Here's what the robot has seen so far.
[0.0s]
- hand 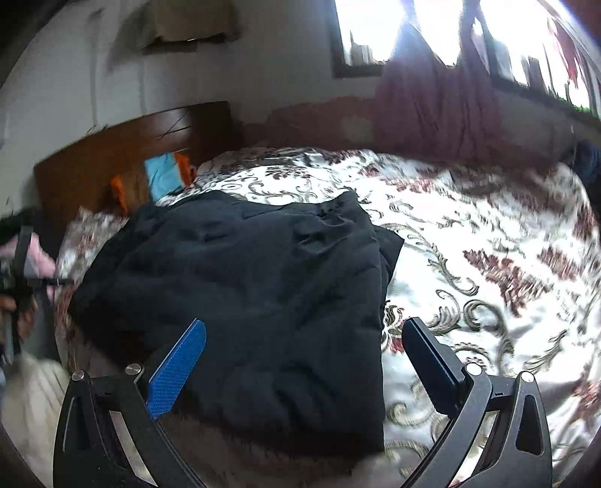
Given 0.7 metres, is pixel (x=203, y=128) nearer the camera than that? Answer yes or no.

no

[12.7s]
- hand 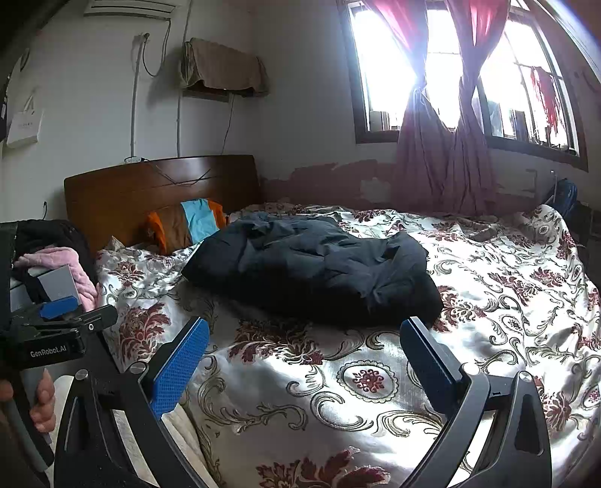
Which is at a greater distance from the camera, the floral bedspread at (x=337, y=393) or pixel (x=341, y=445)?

floral bedspread at (x=337, y=393)

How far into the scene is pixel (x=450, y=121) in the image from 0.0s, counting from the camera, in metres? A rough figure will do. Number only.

0.82

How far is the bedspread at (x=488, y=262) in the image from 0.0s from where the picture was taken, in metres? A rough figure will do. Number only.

0.26

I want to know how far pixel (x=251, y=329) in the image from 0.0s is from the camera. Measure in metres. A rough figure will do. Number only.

0.17

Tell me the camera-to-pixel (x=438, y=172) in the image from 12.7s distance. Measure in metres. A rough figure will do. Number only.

1.17

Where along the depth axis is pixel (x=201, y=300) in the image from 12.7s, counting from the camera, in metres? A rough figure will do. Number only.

0.44

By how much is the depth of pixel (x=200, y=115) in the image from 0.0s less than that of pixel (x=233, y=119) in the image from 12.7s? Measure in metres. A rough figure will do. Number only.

0.30

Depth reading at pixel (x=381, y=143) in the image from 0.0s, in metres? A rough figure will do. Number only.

1.05

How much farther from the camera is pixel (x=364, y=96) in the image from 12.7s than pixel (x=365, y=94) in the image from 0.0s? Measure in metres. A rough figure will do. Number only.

0.26

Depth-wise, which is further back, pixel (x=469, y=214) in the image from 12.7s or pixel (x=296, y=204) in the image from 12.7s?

pixel (x=296, y=204) in the image from 12.7s

